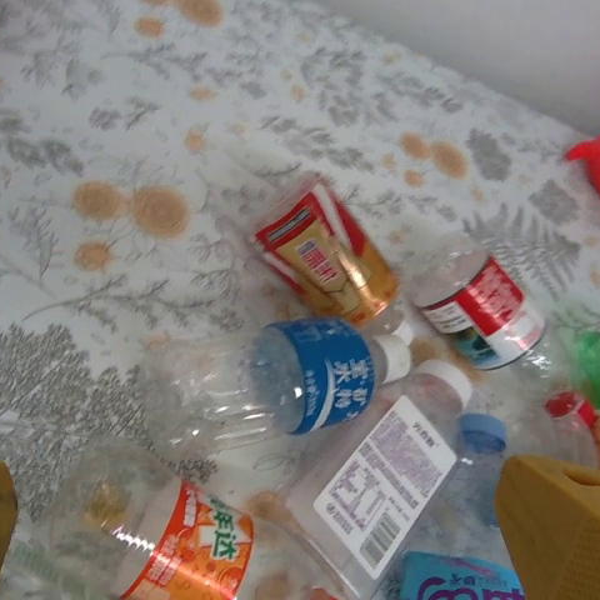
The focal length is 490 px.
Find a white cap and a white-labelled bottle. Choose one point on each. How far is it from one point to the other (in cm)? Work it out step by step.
White cap: at (440, 369), depth ≈ 32.8 cm
White-labelled bottle: at (359, 494), depth ≈ 26.9 cm
Difference across the image ≈ 9.1 cm
Depth difference = 32.8 - 26.9 = 5.9 cm
Total distance = √(difference across the image² + depth difference²) = √(9.1² + 5.9²) = 10.8 cm
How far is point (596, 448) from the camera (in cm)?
35.0
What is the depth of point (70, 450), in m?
0.26
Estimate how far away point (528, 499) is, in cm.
8.4
